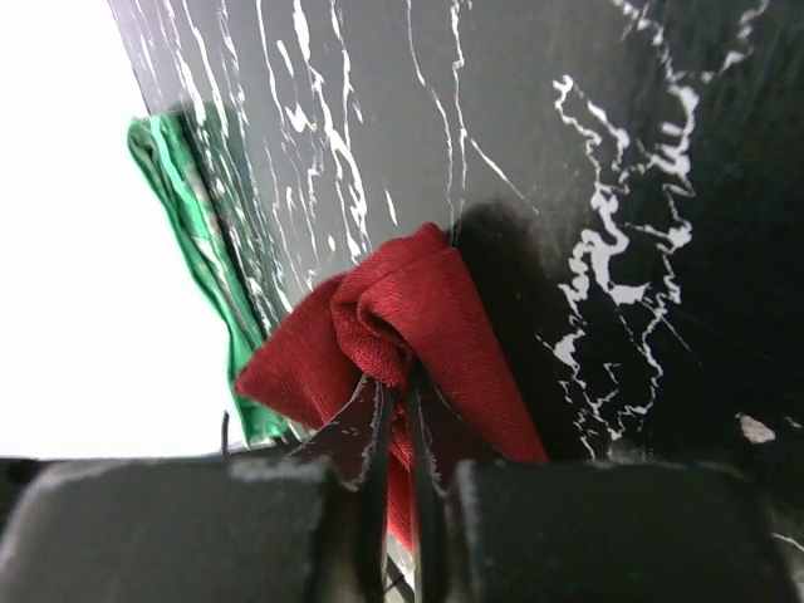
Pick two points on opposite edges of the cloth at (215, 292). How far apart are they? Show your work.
Real size ≈ 27.6 cm
Edges: (148, 117), (271, 437)
Size in the image = √((271 − 148)² + (437 − 117)²) = 343 px
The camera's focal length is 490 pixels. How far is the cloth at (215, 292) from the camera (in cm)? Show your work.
Distance from the camera = focal length × real size ÷ size in the image = 490 × 27.6 ÷ 343 = 39.4 cm
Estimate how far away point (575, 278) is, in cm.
9.4
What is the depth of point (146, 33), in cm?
34.6
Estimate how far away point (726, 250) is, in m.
0.07
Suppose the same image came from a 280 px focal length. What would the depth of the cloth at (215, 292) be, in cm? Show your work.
Distance from the camera = focal length × real size ÷ size in the image = 280 × 27.6 ÷ 343 = 22.5 cm
